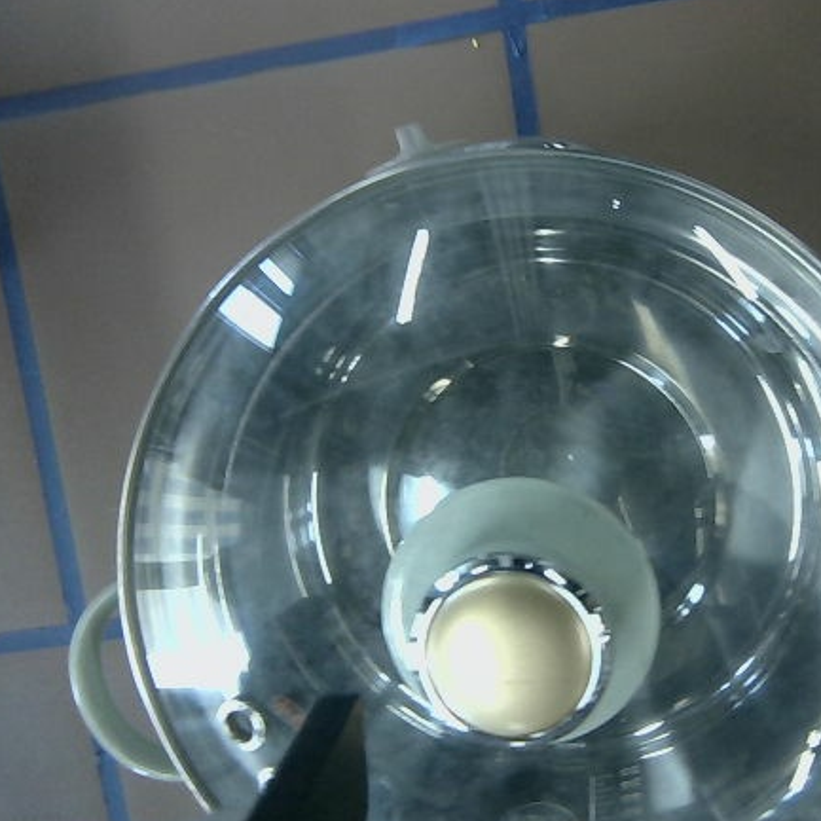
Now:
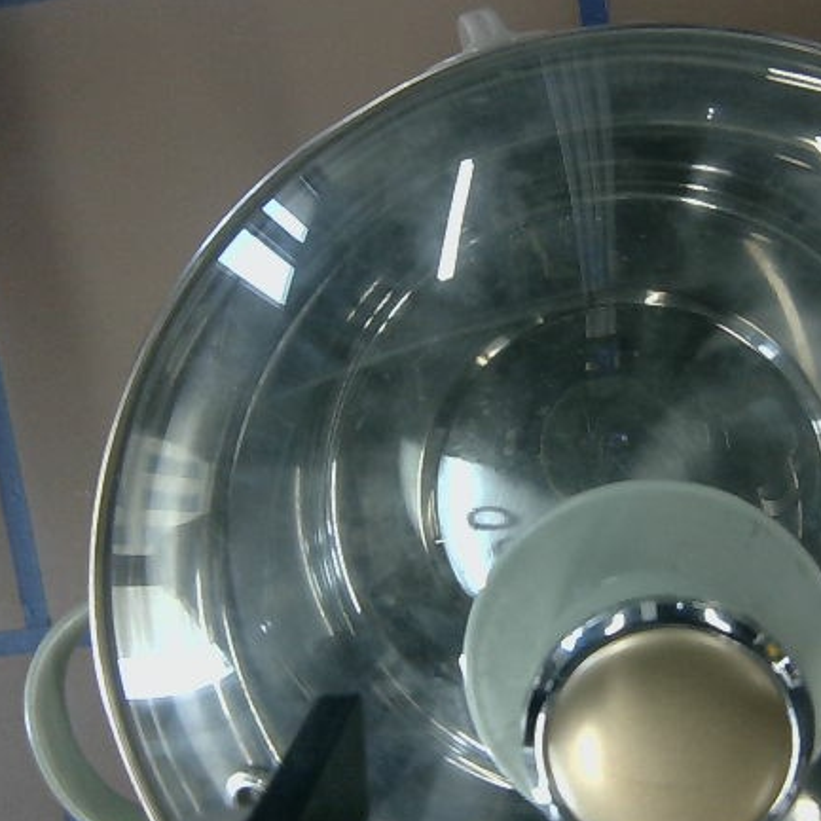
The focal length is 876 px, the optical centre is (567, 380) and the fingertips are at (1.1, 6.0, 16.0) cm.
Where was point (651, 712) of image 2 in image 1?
[500, 630]
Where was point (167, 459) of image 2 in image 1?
[174, 479]
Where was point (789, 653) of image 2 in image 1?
[602, 602]
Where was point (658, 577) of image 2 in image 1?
[516, 541]
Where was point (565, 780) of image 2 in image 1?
[437, 670]
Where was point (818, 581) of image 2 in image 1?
[637, 552]
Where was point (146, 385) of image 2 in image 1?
[160, 415]
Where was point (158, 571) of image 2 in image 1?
[171, 572]
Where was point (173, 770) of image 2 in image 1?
[180, 706]
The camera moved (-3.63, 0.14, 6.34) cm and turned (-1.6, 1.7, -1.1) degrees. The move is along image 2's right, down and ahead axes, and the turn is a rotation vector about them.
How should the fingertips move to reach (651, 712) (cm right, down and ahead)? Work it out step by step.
In image 1: (500, 630)
Lens distortion: small
Corrected for the turn = (500, 630) rotated by (1.6, -1.7, 1.1) degrees = (470, 603)
Parallax in x = 470 − 651 = -181 px
Pixels from centre = 470 − 567 = -97 px
Depth = (focal length × move right − pixels from centre × move ahead) ÷ parallax = (876 × (-3.63) − (-97) × 6.34) ÷ (-181) = (-3179.88 − (-614.98)) ÷ (-181) = -2564.9 ÷ (-181) = 14.2 cm
Right of the camera = (x − centre x) × depth ÷ focal length = (651 − 567) × 14.2 ÷ 876 = 1.4 cm
Down from the camera = (y − centre y) × depth ÷ focal length = (712 − 380) × 14.2 ÷ 876 = 5.4 cm
From the fingertips = (right, down, depth) − fingertips = (1.4, 5.4, 14.2) − (1.1, 6.0, 16.0) = (0.3, -0.6, -1.8) cm
If I closed now, would that point be between the fingertips? yes
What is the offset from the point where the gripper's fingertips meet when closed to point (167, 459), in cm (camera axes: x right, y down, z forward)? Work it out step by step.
In image 1: (174, 479)
Lens distortion: small
Corrected for the turn = (174, 479) rotated by (1.6, -1.7, 1.1) degrees = (142, 448)
Parallax in x = 142 − 167 = -25 px
Pixels from centre = 142 − 567 = -425 px
Depth = (focal length × move right − pixels from centre × move ahead) ÷ parallax = (876 × (-3.63) − (-425) × 6.34) ÷ (-25) = (-3179.88 − (-2694.5)) ÷ (-25) = -485.38 ÷ (-25) = 19.4 cm
Right of the camera = (x − centre x) × depth ÷ focal length = (167 − 567) × 19.4 ÷ 876 = -8.9 cm
Down from the camera = (y − centre y) × depth ÷ focal length = (459 − 380) × 19.4 ÷ 876 = 1.7 cm
From the fingertips = (right, down, depth) − fingertips = (-8.9, 1.7, 19.4) − (1.1, 6.0, 16.0) = (-10.0, -4.3, 3.4) cm
If I closed now, would that point be between the fingertips? no
